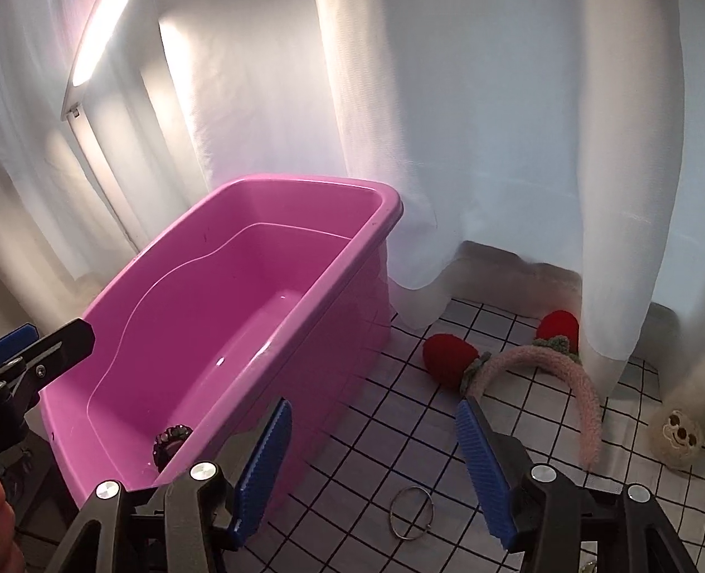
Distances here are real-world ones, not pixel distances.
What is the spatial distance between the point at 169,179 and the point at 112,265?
0.618ft

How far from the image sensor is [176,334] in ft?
1.24

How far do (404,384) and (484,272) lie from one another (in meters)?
0.17

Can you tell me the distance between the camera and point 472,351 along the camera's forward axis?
33.9 cm

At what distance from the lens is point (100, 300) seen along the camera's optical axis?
0.954ft

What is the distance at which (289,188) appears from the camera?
14.38 inches

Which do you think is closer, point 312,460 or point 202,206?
point 312,460

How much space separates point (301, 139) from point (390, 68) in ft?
0.66

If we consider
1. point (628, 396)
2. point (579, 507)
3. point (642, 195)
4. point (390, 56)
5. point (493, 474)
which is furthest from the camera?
point (628, 396)

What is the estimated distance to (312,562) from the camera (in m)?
0.24

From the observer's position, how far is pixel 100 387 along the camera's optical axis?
29.2cm

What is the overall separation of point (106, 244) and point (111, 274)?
0.07 metres

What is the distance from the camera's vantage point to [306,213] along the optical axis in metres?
0.38

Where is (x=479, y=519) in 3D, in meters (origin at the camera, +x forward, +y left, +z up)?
(0.241, -0.113, -0.208)

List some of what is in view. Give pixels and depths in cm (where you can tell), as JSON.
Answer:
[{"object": "white curtain", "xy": [484, 112], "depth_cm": 27.7}, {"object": "thin silver metal ring", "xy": [411, 513]}]

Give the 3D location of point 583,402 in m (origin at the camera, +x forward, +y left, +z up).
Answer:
(0.276, -0.235, -0.113)

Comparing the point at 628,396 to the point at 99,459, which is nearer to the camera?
the point at 99,459

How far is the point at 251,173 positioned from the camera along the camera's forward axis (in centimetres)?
40.9
